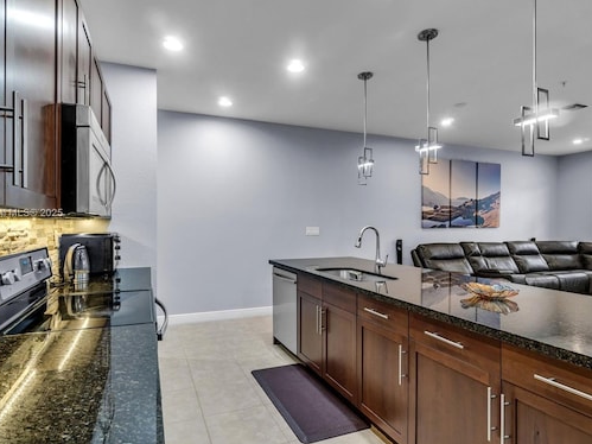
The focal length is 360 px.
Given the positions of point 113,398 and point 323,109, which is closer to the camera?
point 113,398

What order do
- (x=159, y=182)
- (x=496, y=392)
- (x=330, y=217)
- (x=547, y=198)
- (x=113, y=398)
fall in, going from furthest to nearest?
(x=547, y=198) → (x=330, y=217) → (x=159, y=182) → (x=496, y=392) → (x=113, y=398)

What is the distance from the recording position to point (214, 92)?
3989 mm

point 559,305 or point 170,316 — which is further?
point 170,316

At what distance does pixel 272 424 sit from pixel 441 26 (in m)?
3.05

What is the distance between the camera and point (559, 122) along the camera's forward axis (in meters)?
5.15

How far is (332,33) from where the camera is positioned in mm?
2780

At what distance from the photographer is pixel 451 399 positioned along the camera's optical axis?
1.69m

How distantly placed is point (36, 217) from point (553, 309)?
2.75m

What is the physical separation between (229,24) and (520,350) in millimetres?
2652

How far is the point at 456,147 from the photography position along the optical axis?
676cm

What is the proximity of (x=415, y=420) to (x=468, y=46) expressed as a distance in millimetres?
2792

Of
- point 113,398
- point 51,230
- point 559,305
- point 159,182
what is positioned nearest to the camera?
point 113,398

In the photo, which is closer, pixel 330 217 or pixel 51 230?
pixel 51 230

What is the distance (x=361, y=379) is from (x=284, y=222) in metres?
3.19

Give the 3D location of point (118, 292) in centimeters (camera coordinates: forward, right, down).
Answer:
(221, -108, 43)

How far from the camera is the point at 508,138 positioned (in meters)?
6.17

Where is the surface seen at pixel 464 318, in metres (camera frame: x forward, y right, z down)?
(1.57, 0.72, 0.41)

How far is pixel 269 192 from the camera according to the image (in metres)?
5.27

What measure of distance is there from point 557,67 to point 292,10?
2553 millimetres

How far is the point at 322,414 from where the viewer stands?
255 cm

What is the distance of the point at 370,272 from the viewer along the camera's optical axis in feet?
10.0

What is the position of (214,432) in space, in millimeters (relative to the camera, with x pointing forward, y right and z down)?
(2331, -521, 1334)
